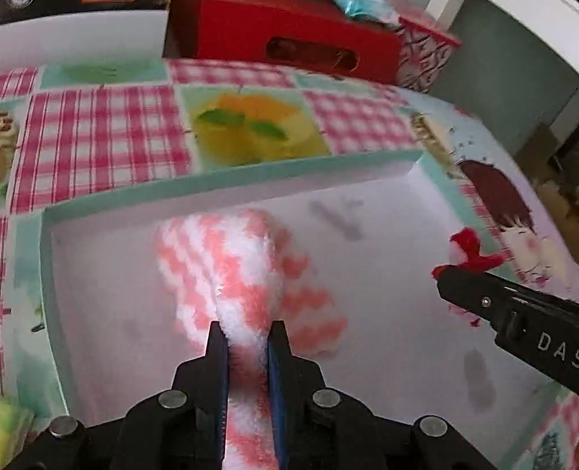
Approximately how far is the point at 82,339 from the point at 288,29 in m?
0.428

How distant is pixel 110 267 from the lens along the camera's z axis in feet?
0.539

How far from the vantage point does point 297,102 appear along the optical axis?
314 mm

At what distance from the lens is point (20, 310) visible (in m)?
0.136

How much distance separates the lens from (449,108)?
46.4 centimetres

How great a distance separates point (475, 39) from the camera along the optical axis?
0.815 meters

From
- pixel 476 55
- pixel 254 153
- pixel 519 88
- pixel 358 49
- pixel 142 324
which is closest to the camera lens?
pixel 142 324

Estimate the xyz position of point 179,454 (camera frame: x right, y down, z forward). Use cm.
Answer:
(-2.2, 4.8, 6.2)

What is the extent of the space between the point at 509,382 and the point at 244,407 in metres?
0.221

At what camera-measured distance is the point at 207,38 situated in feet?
1.195

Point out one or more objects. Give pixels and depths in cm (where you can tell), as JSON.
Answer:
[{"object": "fluffy pink-and-white zigzag cloth", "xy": [245, 267], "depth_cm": 11.3}, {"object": "checked tablecloth", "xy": [96, 135], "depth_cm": 21.5}, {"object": "white shelf", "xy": [559, 21]}]

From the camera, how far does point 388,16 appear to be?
469 mm

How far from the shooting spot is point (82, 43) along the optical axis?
276 mm

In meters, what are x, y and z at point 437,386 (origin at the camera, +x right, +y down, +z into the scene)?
(0.095, 0.092, 0.190)

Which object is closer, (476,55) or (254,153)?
(254,153)

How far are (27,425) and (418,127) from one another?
43.2 cm

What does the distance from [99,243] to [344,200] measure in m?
0.168

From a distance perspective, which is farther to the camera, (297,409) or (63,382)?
(63,382)
